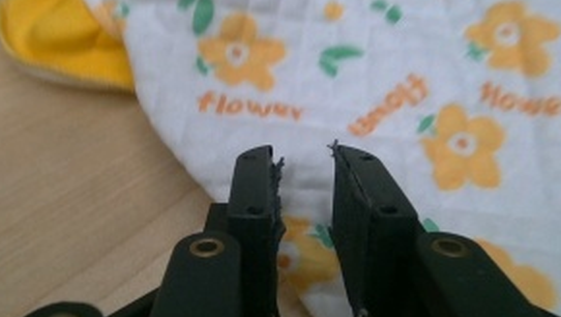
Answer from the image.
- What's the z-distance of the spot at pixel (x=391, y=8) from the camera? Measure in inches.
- around 6.2 inches
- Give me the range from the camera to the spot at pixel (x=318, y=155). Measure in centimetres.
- around 10.5 centimetres
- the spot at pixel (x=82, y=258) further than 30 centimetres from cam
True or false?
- false
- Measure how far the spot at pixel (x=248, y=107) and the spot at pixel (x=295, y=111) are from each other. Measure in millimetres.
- around 13 millimetres
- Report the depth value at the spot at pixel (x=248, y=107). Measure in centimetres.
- around 11.6 centimetres
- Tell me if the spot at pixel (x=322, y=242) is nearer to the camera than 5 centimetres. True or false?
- false
